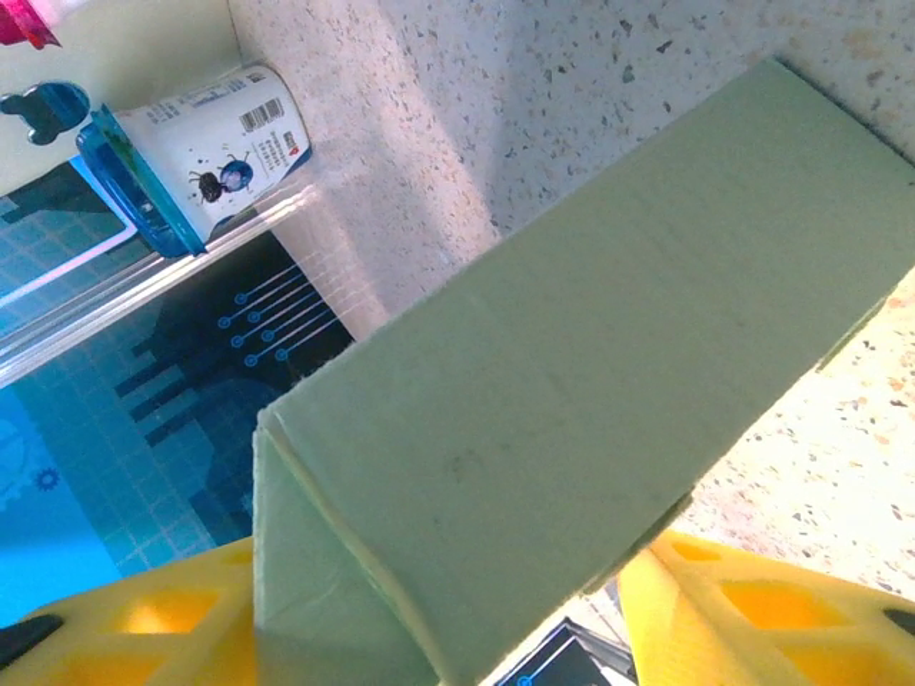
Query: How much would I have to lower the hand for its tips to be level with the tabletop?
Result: I'd estimate 8.8 cm.
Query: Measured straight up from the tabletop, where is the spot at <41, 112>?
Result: Its height is 12.2 cm.
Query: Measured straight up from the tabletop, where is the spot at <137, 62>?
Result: It's 6.3 cm up.
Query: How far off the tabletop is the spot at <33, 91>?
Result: It's 11.7 cm up.
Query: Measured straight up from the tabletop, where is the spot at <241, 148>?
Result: It's 4.3 cm up.
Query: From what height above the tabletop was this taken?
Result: The camera is at 9.4 cm.
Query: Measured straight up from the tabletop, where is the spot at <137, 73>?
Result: It's 6.6 cm up.
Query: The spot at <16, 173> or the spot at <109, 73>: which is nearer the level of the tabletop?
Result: It's the spot at <109, 73>.
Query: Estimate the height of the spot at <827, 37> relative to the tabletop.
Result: Its height is 0.0 cm.
